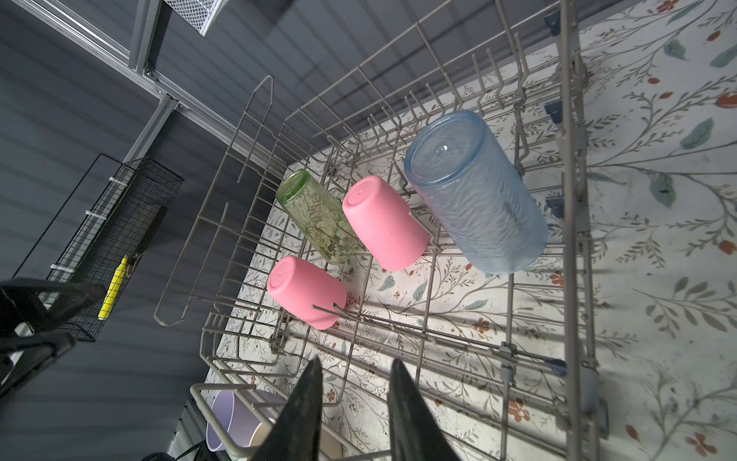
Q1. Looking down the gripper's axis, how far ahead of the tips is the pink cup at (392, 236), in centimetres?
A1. 20.8 cm forward.

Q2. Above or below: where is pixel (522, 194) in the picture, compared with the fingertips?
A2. In the picture, pixel (522, 194) is above the fingertips.

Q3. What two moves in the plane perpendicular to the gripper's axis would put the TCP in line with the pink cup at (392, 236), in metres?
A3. It's 0.048 m to the right and 0.063 m down in the gripper's frame.

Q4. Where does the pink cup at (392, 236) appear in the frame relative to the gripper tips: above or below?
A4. In the frame, the pink cup at (392, 236) is above the gripper tips.

